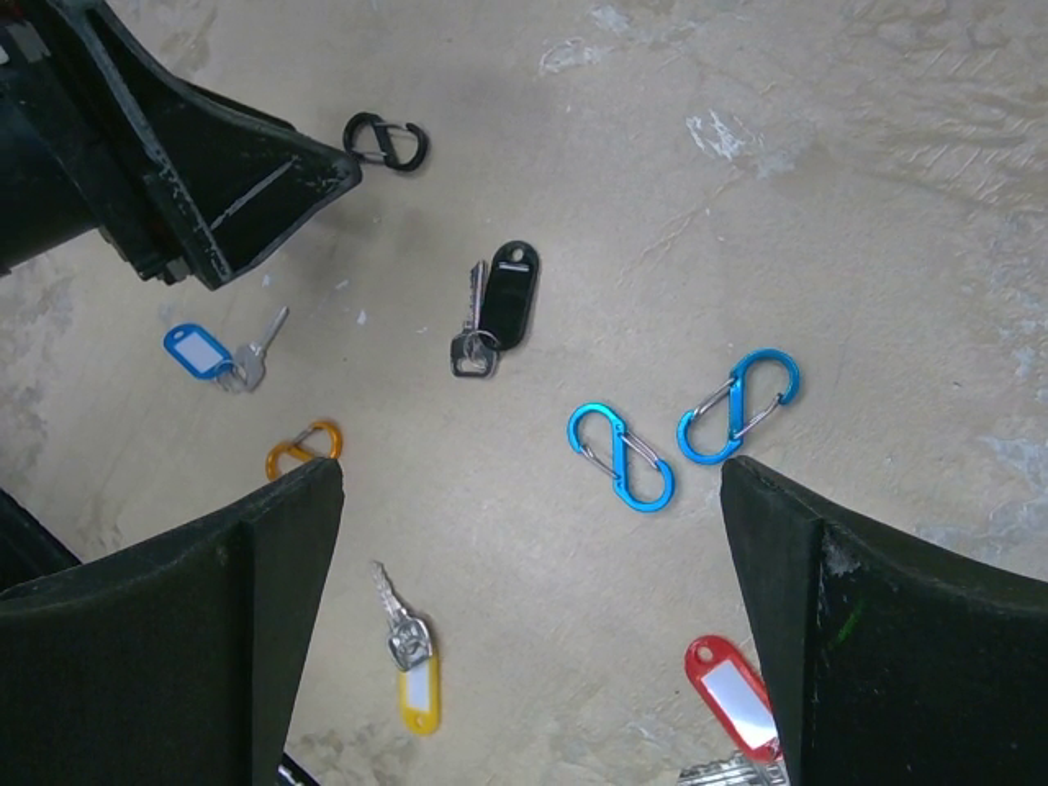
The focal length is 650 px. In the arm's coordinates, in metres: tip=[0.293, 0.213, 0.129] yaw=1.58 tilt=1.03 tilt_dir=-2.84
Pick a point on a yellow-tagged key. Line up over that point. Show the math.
Yellow-tagged key: at (420, 683)
Going straight down, the gripper lands at: (659, 458)
Gap right in the picture: about -0.119 m
Gap up in the picture: about -0.106 m
Picture right, in the arm's axes = (cos(yaw), sin(yaw)) = (cos(1.58), sin(1.58)) = (-0.009, 1.000)
Picture up, in the arm's axes = (-sin(yaw), cos(yaw)) = (-1.000, -0.009)
Move = gap right * picture right + gap up * picture up = -0.119 * (-0.009, 1.000) + (-0.106) * (-1.000, -0.009) = (0.107, -0.118) m
Target = tip + move = (0.293, 0.213) + (0.107, -0.118) = (0.400, 0.095) m
Distance to move = sqrt(0.107^2 + (-0.118)^2) = 0.159 m
Already lined up (within 0.02 m)? 0.159 >= 0.02, so no
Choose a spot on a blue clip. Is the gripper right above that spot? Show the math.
Blue clip: at (624, 441)
Going straight down, the gripper lands at: (659, 458)
Gap right in the picture: about -0.014 m
Gap up in the picture: about 0.006 m
Picture right, in the arm's axes = (cos(yaw), sin(yaw)) = (cos(1.58), sin(1.58)) = (-0.009, 1.000)
Picture up, in the arm's axes = (-sin(yaw), cos(yaw)) = (-1.000, -0.009)
Move = gap right * picture right + gap up * picture up = -0.014 * (-0.009, 1.000) + 0.006 * (-1.000, -0.009) = (-0.006, -0.014) m
Target = tip + move = (0.293, 0.213) + (-0.006, -0.014) = (0.287, 0.199) m
Distance to move = sqrt((-0.006)^2 + (-0.014)^2) = 0.015 m
Lined up (within 0.02 m)? 0.015 < 0.02, so yes
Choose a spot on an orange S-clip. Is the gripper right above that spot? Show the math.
Orange S-clip: at (292, 449)
Going straight down, the gripper lands at: (659, 458)
Gap right in the picture: about -0.196 m
Gap up in the picture: about 0.004 m
Picture right, in the arm's axes = (cos(yaw), sin(yaw)) = (cos(1.58), sin(1.58)) = (-0.009, 1.000)
Picture up, in the arm's axes = (-sin(yaw), cos(yaw)) = (-1.000, -0.009)
Move = gap right * picture right + gap up * picture up = -0.196 * (-0.009, 1.000) + 0.004 * (-1.000, -0.009) = (-0.002, -0.196) m
Target = tip + move = (0.293, 0.213) + (-0.002, -0.196) = (0.291, 0.017) m
Distance to move = sqrt((-0.002)^2 + (-0.196)^2) = 0.196 m
Lined up (within 0.02 m)? 0.196 >= 0.02, so no
